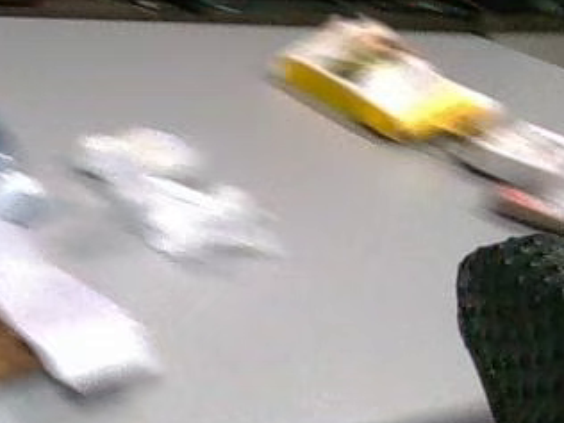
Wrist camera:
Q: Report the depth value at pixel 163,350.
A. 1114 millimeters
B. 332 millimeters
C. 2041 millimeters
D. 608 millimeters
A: B
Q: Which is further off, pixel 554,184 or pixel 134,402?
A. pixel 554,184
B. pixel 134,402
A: A
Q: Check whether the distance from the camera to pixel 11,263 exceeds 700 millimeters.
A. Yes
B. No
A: B
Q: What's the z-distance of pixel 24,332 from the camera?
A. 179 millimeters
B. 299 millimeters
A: B
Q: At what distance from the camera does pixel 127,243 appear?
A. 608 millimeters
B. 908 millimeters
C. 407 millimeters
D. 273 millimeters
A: C
